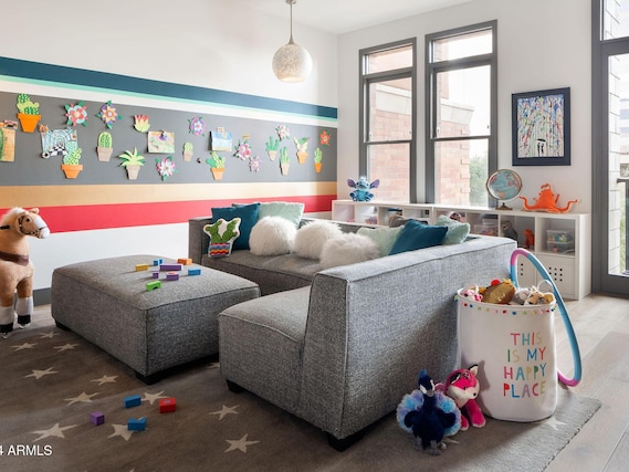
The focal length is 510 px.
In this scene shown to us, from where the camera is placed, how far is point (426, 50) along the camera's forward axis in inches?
212

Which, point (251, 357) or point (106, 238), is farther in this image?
point (106, 238)

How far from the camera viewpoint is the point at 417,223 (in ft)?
9.26

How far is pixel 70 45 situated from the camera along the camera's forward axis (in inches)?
161

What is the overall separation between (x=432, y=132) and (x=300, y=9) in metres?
1.88

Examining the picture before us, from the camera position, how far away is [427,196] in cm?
552

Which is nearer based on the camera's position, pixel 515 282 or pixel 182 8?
pixel 515 282

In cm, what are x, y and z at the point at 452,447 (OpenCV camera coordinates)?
(53, 80, 193)

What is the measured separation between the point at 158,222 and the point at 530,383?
3611mm

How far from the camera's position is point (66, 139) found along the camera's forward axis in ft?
13.5

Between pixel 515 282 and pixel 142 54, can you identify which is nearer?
pixel 515 282

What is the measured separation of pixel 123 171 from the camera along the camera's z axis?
14.6ft

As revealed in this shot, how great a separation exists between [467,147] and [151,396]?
13.1 feet

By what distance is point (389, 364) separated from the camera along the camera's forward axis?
2.04 m

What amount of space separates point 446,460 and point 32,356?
2.36 metres

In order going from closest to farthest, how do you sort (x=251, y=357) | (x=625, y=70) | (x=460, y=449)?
(x=460, y=449)
(x=251, y=357)
(x=625, y=70)

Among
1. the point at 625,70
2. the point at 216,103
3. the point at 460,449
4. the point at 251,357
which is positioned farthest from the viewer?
the point at 216,103

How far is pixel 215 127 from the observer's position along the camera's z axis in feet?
16.5

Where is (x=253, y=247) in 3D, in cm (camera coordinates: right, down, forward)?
(-46, 8, 387)

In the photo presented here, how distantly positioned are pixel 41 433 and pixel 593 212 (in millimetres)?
4250

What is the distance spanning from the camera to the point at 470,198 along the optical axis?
17.0ft

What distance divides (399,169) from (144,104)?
9.25 feet

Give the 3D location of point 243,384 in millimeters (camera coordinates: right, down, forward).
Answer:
(-320, 672, 2326)
